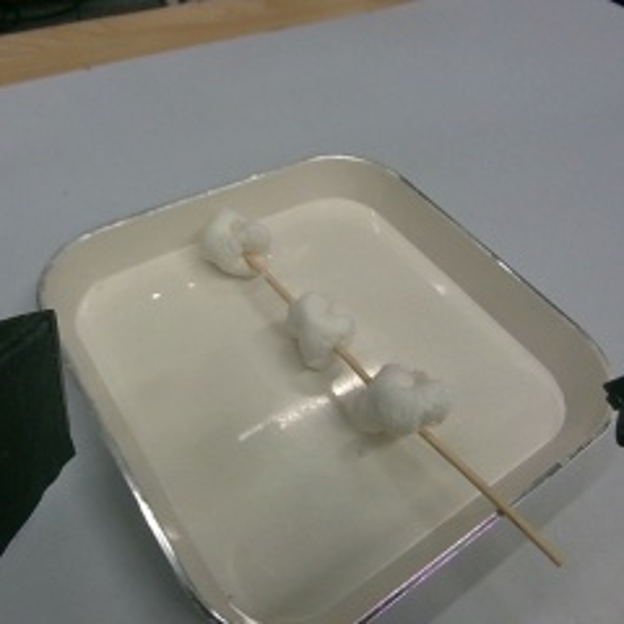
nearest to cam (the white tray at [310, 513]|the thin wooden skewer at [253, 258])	the white tray
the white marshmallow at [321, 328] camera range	18.8 cm
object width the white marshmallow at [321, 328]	2.0 cm
